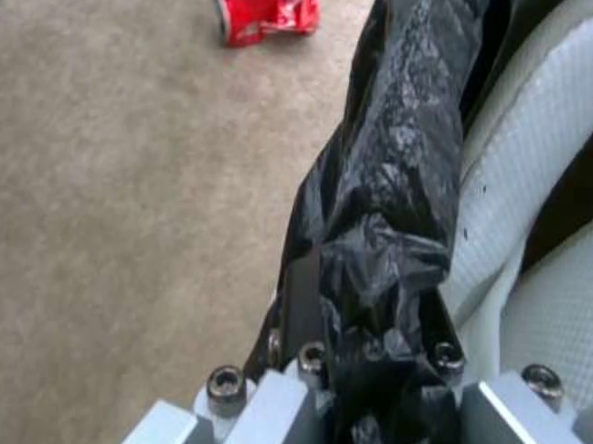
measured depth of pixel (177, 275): 0.450m
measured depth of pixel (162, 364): 0.411m
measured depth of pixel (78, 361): 0.402m
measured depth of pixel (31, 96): 0.512m
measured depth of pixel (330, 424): 0.098m
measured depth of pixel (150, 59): 0.560m
